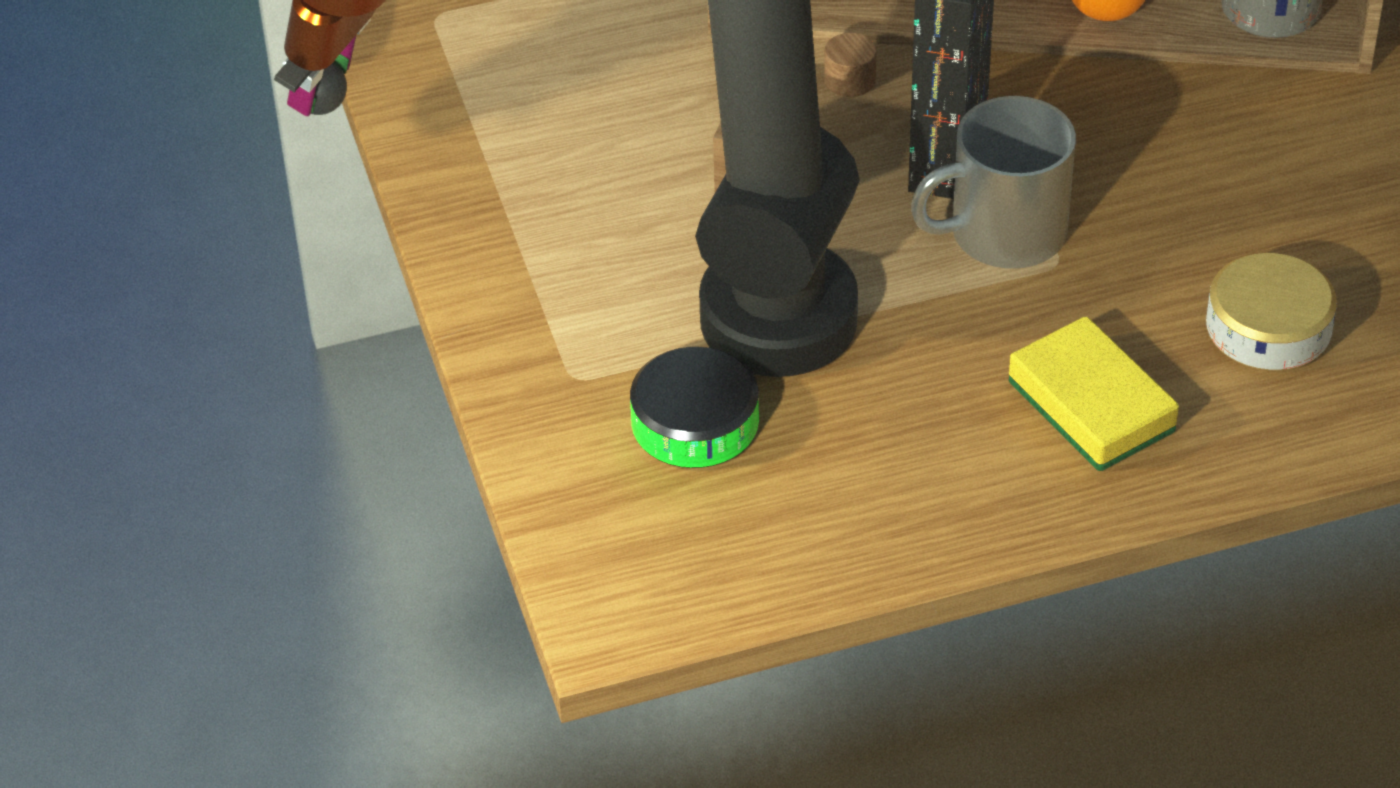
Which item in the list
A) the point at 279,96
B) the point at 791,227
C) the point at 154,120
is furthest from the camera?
the point at 154,120

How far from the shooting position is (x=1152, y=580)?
112.69 inches

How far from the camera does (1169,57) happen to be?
238.3 cm

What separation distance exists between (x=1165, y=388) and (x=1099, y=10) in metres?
0.352

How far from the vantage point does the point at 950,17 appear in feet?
7.115

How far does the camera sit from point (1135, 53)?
238.4 cm

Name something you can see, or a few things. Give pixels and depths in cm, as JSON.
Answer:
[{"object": "mug", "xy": [1007, 183], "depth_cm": 218.4}, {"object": "cylinder", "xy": [850, 64], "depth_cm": 234.6}]

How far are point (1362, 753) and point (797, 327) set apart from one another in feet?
2.730

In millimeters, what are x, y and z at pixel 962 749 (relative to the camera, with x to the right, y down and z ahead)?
(224, 303, 2741)

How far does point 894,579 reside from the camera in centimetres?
205.6

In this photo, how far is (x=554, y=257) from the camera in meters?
2.260

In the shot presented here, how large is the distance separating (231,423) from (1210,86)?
1071 mm

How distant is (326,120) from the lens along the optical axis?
2.878 m

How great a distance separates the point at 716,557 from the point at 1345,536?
3.279ft

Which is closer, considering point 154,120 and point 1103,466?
point 1103,466

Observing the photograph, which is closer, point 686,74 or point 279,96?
point 686,74

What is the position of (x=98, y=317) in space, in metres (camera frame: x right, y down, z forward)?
(-0.582, -0.074, 3.113)

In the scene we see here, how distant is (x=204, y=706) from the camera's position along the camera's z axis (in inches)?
109.84
